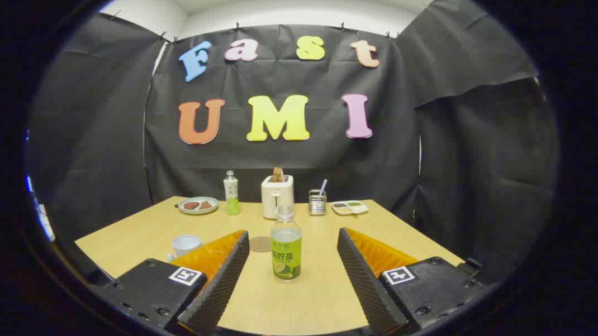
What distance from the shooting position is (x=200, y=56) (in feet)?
2.743

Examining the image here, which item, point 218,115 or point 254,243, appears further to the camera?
point 218,115

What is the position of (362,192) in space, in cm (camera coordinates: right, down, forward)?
(35.6, 16.0, 96.4)

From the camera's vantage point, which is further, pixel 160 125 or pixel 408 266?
pixel 160 125

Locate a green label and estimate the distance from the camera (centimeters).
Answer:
(285, 250), 29.7 centimeters

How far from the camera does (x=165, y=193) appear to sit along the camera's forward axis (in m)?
0.902

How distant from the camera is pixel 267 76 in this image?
0.891 metres

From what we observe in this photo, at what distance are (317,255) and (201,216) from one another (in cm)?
49.8

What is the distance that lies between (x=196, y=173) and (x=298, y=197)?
0.597 metres

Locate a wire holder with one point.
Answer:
[317,202]

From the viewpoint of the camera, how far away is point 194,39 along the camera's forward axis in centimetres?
81.2

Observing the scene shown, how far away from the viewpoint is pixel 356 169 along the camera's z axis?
37.48 inches

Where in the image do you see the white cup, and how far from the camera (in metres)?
[185,244], 0.312 metres

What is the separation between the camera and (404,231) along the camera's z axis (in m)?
0.486

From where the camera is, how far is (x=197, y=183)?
2.991 ft

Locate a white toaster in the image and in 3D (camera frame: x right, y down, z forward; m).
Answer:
(277, 196), at (-0.081, 0.126, 0.677)

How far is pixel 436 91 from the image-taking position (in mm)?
679

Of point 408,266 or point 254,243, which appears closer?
point 408,266

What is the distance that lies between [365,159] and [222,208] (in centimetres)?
79.2

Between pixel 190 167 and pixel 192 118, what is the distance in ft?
1.090

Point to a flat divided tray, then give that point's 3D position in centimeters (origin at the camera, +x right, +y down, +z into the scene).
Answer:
[350, 208], at (22.4, 20.6, 75.3)

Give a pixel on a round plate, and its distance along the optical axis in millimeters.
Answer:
(198, 205), 725 millimeters

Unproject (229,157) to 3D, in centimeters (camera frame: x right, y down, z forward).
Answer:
(-37.0, -6.1, 91.7)
